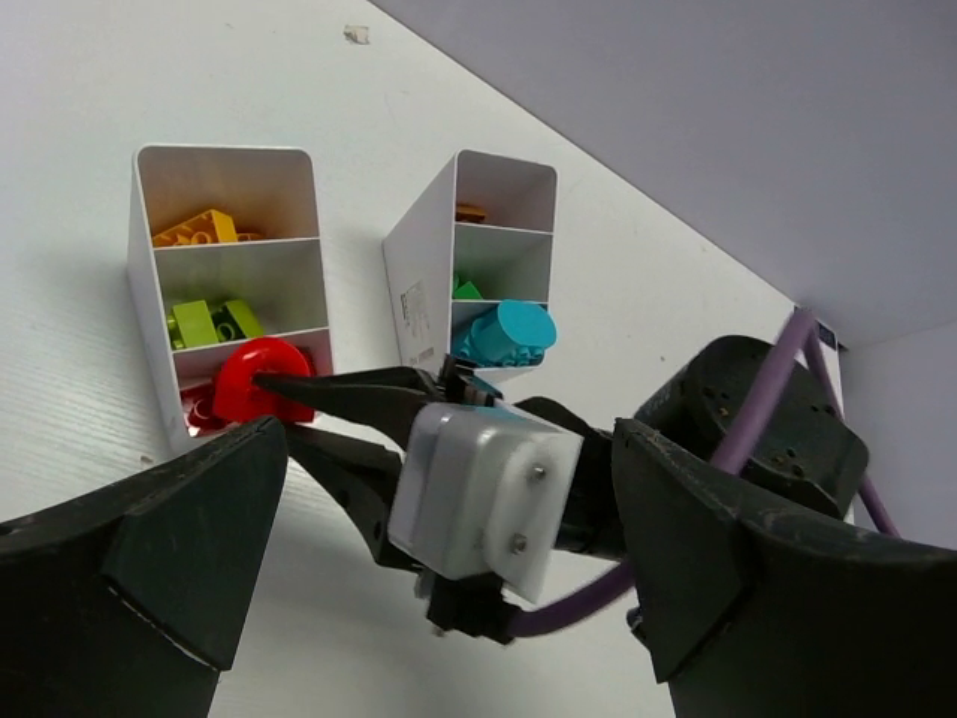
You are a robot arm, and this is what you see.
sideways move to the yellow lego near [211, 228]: 15 cm to the left
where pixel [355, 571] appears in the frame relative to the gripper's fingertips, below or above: below
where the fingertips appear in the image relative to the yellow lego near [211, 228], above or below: below
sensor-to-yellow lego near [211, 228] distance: 36 cm
